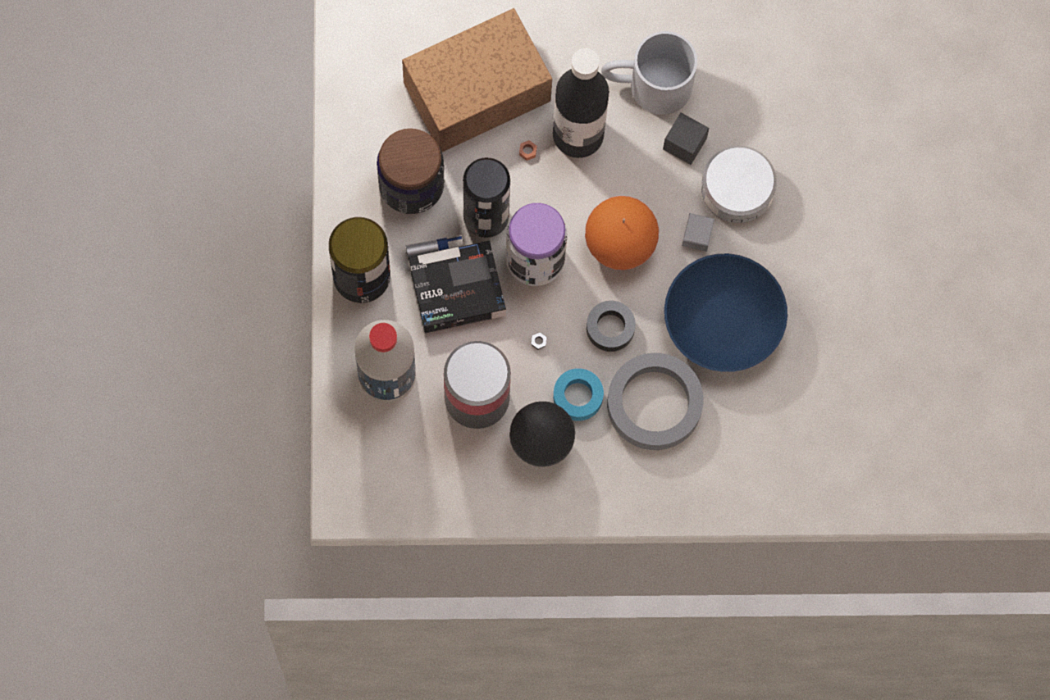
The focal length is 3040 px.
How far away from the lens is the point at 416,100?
11.509 ft

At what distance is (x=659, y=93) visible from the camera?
11.383 feet

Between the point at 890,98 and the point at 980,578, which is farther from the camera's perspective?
the point at 980,578

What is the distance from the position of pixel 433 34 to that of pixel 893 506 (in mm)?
769

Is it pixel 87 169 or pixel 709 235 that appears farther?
pixel 87 169

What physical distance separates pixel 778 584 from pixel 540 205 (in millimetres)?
905

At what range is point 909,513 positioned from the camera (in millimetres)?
3411

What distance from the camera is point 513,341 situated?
11.346ft

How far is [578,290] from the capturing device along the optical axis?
11.404 feet

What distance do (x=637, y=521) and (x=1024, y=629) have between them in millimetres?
647

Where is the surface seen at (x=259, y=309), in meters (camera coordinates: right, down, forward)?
(-0.365, -0.056, 4.178)

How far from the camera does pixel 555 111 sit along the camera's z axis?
3435mm

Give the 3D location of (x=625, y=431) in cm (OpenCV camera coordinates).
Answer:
(11.3, 9.2, 340.6)

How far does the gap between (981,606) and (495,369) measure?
743 millimetres

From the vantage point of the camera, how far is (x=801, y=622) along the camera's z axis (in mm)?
2811

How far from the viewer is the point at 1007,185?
3520 mm
